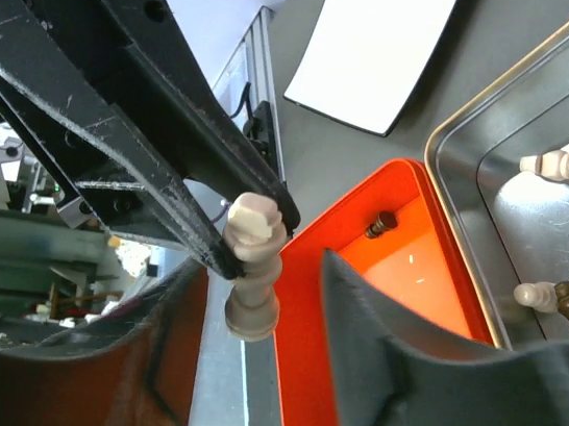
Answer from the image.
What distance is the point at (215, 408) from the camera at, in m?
about 0.536 meters
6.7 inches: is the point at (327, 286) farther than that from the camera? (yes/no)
no
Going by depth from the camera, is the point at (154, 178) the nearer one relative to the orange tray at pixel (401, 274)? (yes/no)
yes
